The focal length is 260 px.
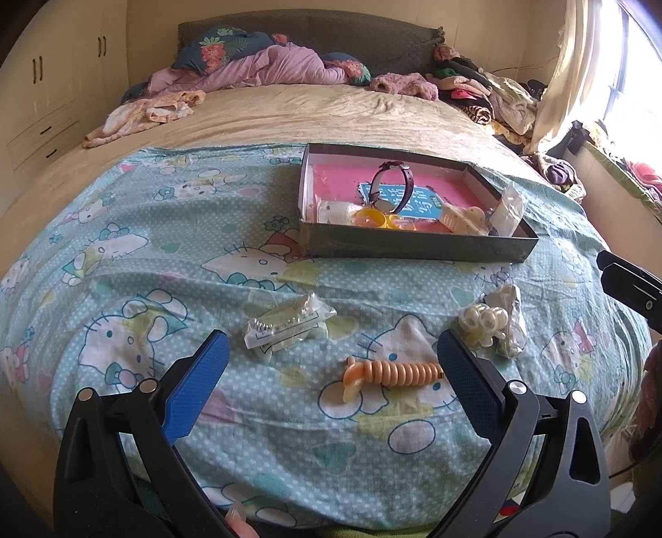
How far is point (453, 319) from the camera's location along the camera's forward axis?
0.707 ft

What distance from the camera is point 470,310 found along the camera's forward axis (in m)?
0.206

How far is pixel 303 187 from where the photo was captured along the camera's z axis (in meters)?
0.292

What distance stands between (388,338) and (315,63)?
1.522 metres

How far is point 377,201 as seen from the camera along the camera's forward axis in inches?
12.41

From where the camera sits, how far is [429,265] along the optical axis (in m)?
0.256

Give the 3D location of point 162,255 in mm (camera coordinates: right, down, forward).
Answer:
(-181, -13, 233)

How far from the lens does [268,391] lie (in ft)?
0.534

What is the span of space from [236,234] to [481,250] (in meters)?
0.274

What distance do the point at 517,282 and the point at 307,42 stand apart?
2.043m

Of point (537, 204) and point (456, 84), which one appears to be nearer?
point (537, 204)

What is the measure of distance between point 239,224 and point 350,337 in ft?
0.581

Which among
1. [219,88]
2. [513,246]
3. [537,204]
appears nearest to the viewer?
[513,246]

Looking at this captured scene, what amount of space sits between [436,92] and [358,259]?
4.912 ft

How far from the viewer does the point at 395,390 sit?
173mm

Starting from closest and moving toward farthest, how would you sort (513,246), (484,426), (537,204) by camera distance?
1. (484,426)
2. (513,246)
3. (537,204)

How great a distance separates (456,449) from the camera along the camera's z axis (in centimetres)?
13.9

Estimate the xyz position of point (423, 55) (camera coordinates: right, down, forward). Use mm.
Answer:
(727, -1666, 1391)

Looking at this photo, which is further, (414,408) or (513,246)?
(513,246)

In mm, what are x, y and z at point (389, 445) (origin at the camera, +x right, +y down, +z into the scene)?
(40, 122, 143)

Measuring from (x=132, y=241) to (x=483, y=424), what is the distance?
0.357 m

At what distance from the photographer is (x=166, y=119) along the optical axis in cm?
64.3

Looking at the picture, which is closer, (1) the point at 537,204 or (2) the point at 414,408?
(2) the point at 414,408
